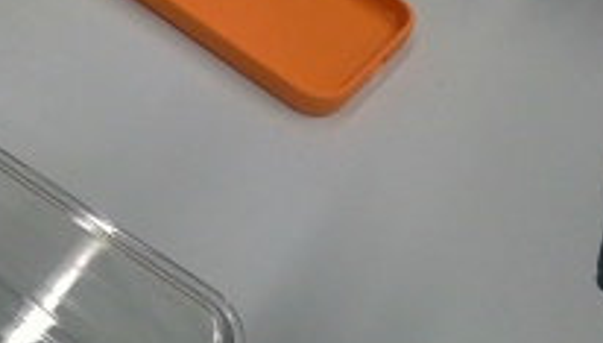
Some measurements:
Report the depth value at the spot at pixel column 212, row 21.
256 mm
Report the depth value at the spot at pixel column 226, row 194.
213 mm
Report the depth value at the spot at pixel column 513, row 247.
225 mm
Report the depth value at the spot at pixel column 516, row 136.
254 mm
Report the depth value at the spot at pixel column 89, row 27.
244 mm
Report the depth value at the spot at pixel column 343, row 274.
207 mm
